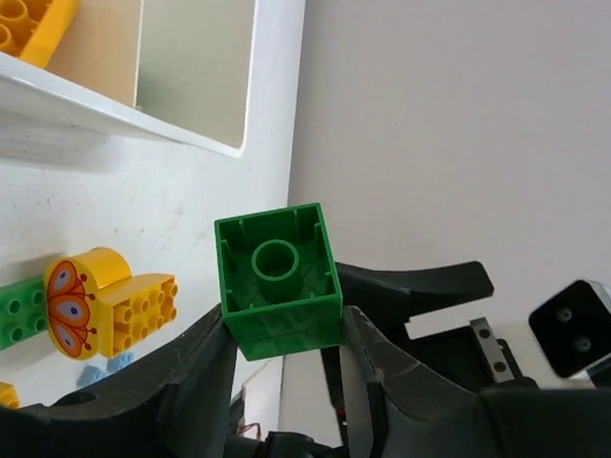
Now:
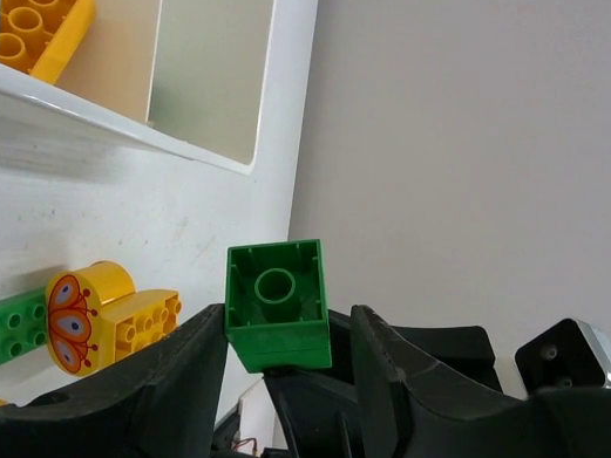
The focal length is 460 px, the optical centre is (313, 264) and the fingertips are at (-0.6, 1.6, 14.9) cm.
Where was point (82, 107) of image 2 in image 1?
[71, 90]
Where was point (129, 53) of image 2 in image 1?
[114, 38]
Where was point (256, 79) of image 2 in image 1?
[242, 62]
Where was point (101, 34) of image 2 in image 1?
[86, 22]
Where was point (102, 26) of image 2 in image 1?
[86, 13]
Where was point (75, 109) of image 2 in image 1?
[64, 92]
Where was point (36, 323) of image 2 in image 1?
[36, 309]
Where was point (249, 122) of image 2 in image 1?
[236, 105]
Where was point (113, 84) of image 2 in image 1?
[100, 71]
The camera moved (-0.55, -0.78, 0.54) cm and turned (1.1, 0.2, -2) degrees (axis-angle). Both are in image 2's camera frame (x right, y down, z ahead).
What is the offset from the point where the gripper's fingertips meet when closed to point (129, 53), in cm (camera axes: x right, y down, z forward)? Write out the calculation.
In image 1: (114, 38)
Lens distortion: small
Without the rotation = (114, 38) rotated by (-1.1, -0.2, 2) degrees = (122, 42)
Shift in y = 42 - 53 = -11 px
Pixels from centre = 42 - 264 = -222 px
Depth = (focal length · move down - pixels from centre · move ahead) / shift = (460 · (-0.78) - (-222) · 0.54) / (-11) = (-358.8 - (-119.88)) / (-11) = -238.92 / (-11) = 21.7 cm
Right of the camera ≈ -8.8 cm
Down from the camera ≈ -10.1 cm
From the fingertips = (right, down, depth) - fingertips = (-8.8, -10.1, 21.7) - (-0.6, 1.6, 14.9) = (-8.2, -11.7, 6.8) cm
Between the fingers? no
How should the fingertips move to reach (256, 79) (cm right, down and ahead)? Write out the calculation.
In image 1: (242, 62)
Lens distortion: small
Without the rotation = (242, 62) rotated by (-1.1, -0.2, 2) degrees = (248, 70)
Shift in y = 70 - 79 = -9 px, too small to triangulate
Depth by eye ≈ 30.0 cm
Right of the camera = (x - centre x) · depth / focal length = (256 - 313) · 30.0 / 460 = -3.7 cm
Down from the camera = (y - centre y) · depth / focal length = (79 - 264) · 30.0 / 460 = -12.1 cm
From the fingertips = (right, down, depth) - fingertips = (-3.7, -12.1, 30.0) - (-0.6, 1.6, 14.9) = (-3.1, -13.7, 15.1) cm
Between the fingers? no
